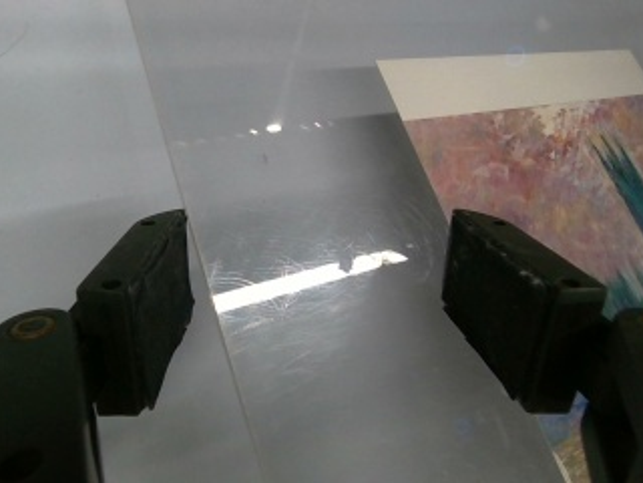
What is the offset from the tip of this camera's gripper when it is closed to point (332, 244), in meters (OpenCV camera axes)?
(0.002, -0.001, 0.030)

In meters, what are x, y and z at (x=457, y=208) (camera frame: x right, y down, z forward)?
(0.037, -0.009, 0.124)

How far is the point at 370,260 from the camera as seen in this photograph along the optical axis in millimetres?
147

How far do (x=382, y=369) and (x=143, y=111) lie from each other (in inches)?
4.24

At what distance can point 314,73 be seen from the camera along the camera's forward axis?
0.151 meters

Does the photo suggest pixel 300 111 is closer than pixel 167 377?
No

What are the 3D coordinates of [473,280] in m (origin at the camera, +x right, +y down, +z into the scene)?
(0.031, 0.008, 0.094)

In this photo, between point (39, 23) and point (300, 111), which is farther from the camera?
point (300, 111)

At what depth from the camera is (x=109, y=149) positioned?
0.117 meters

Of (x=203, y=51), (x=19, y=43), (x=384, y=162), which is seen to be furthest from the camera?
(x=384, y=162)

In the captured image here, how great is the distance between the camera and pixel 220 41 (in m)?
0.138

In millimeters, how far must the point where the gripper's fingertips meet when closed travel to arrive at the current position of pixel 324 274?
28

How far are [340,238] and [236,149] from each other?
0.044m

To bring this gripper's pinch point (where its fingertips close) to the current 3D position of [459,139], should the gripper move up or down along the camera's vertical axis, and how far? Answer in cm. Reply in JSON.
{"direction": "up", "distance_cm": 3.2}

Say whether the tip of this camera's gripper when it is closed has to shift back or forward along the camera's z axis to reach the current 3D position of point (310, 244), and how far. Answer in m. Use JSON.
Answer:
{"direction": "forward", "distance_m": 0.027}

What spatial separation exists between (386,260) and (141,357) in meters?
0.096

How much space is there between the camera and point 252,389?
123 mm

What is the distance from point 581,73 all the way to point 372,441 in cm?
15.5

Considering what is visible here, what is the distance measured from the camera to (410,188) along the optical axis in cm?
16.0

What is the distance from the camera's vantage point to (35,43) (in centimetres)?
11.4

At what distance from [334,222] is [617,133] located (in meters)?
0.111

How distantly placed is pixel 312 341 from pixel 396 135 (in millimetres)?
80

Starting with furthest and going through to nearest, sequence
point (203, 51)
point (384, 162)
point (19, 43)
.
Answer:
point (384, 162) → point (203, 51) → point (19, 43)

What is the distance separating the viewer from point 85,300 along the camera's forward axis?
67 mm

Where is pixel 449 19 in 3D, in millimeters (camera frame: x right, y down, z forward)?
(53, -92, 185)

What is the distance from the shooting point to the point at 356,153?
15.3cm

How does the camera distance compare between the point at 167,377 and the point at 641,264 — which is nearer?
the point at 167,377
